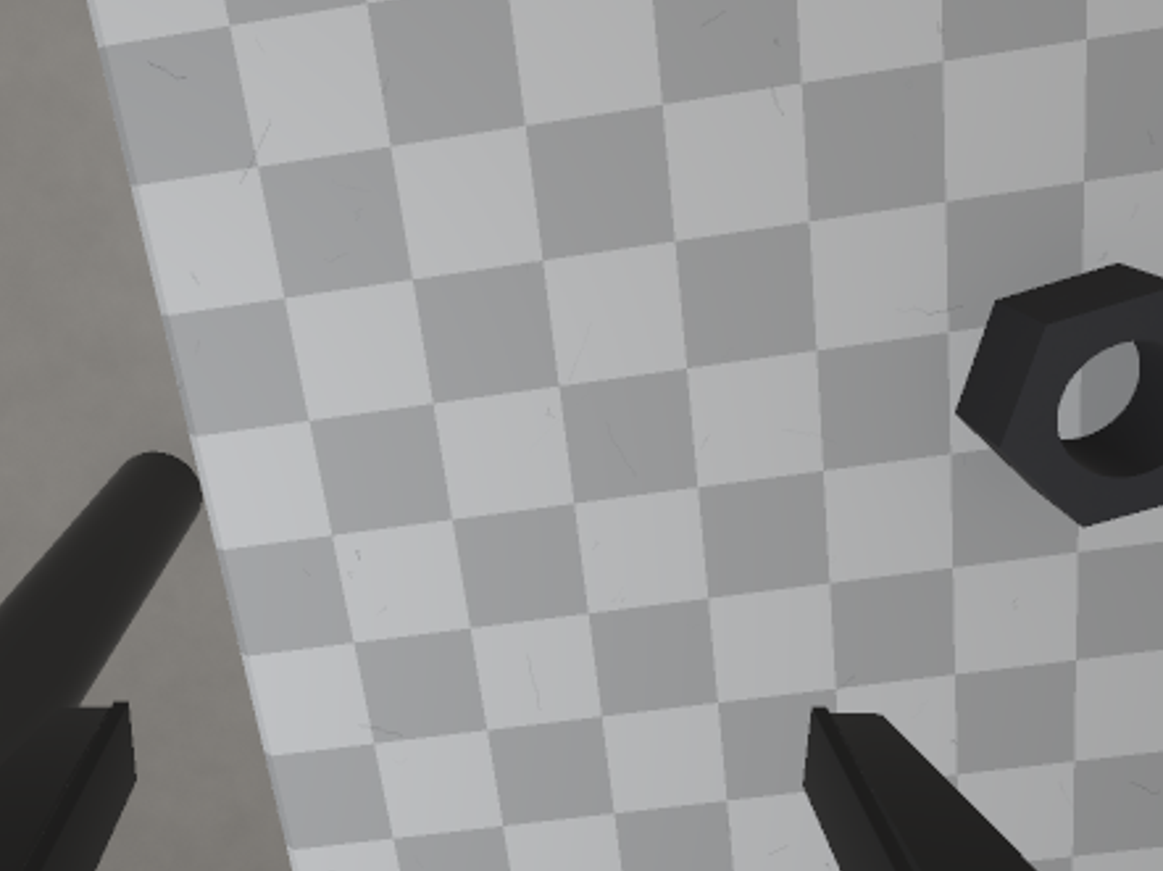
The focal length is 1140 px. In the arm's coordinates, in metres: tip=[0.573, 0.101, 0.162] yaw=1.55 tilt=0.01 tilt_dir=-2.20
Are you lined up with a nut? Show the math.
Nut: pixel (1159, 417)
Spot straight below the gripper: (477, 369)
Offset right in the image ≈ 0.122 m
Offset up in the image ≈ -0.004 m
Image right, in the arm's axes = (cos(yaw), sin(yaw)) = (cos(1.55), sin(1.55)) = (0.021, 1.000)
Image up, in the arm's axes = (-sin(yaw), cos(yaw)) = (-1.000, 0.021)
Move = offset right × image right + offset up × image up = 0.122 × (0.021, 1.000) + (-0.004) × (-1.000, 0.021) = (0.007, 0.122) m
Goal = tip + move = (0.573, 0.101) + (0.007, 0.122) = (0.580, 0.223) m
Length of the move = √(0.007² + 0.122²) = 0.122 m
Lined up (within 0.02 m)? 0.122 ≥ 0.02, so no
